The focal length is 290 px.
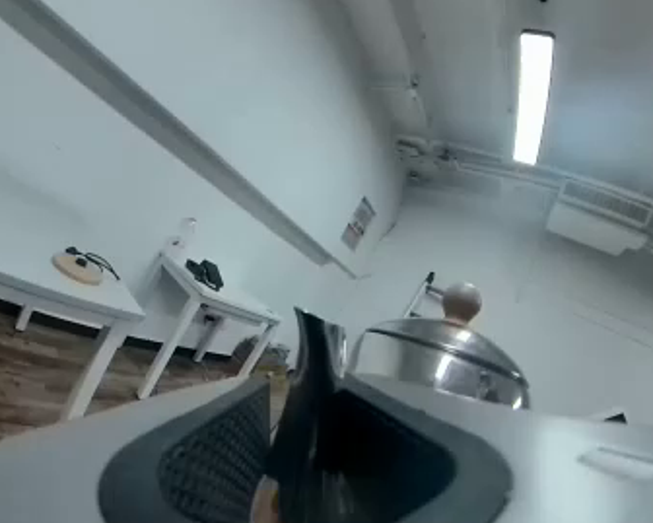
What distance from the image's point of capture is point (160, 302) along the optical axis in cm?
177.3

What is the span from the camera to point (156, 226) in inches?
61.69

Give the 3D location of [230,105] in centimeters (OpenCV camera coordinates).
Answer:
(-53.9, -87.9, 147.0)

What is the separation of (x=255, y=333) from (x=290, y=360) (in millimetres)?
482

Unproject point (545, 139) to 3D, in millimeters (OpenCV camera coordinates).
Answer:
(1967, -1050, 2171)

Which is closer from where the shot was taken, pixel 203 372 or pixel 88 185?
pixel 88 185

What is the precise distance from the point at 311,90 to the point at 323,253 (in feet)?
5.028

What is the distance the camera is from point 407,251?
3.435 metres

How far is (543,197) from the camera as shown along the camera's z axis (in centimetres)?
294.8

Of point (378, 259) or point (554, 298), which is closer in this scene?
point (554, 298)

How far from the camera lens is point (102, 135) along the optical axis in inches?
44.38

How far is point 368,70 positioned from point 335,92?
494 millimetres

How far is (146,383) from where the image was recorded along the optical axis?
1.350 meters

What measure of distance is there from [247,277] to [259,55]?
1624 millimetres

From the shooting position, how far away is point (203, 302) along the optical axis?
4.666 ft

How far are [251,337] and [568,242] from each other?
11.371 ft

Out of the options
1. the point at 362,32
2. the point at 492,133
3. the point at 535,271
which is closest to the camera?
the point at 362,32

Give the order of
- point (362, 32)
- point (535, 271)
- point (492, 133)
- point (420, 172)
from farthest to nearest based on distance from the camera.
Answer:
point (420, 172), point (535, 271), point (492, 133), point (362, 32)

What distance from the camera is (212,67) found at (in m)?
1.293

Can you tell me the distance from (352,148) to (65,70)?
216.1cm

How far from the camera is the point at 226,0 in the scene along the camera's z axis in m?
1.164

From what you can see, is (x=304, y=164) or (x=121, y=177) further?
(x=304, y=164)

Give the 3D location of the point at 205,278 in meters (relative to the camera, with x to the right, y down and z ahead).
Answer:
(-0.696, 0.107, 1.605)
